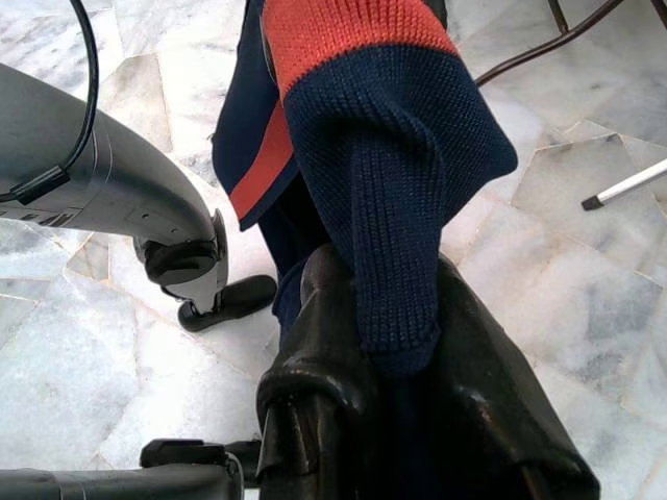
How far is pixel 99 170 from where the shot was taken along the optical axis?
11.35 inches

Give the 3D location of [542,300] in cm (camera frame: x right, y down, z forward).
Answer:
(40.2, 10.8, 81.2)

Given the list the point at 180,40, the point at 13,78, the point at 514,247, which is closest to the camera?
the point at 13,78

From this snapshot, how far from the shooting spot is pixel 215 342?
77.6cm

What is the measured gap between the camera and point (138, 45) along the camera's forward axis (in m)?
1.078

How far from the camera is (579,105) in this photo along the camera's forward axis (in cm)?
99.4

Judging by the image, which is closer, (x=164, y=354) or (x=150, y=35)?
(x=164, y=354)

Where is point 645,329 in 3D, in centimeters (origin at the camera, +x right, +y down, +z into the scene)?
(58.2, 15.9, 78.5)

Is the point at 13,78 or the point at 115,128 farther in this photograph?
the point at 115,128

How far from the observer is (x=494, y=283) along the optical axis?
83.0 cm

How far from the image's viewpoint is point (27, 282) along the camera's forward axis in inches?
32.82

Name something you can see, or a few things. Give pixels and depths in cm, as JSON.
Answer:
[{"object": "navy knit collar", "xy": [386, 155], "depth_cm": 6.2}]

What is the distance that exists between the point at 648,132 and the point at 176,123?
3.579 feet

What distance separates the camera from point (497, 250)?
85.7 centimetres

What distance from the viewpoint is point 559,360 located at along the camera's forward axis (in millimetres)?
766

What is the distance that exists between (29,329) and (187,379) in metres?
0.328

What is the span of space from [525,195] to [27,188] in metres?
0.887

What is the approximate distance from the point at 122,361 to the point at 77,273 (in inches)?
8.44
